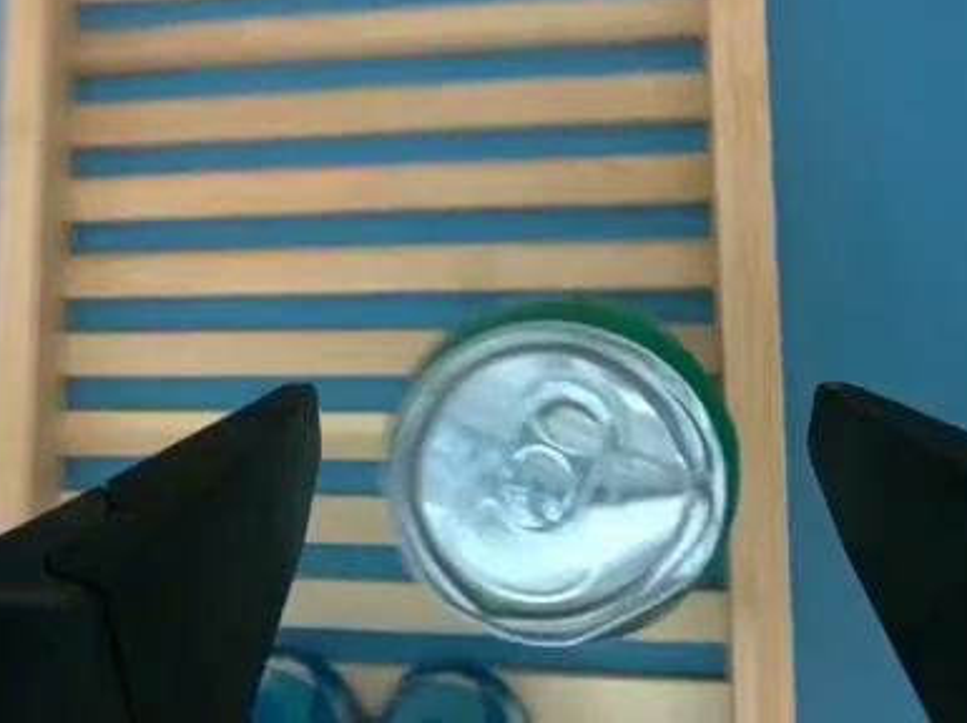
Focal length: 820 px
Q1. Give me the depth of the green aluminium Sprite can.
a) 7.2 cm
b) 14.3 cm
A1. b

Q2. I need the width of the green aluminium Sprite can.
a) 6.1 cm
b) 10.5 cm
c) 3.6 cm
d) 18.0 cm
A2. a

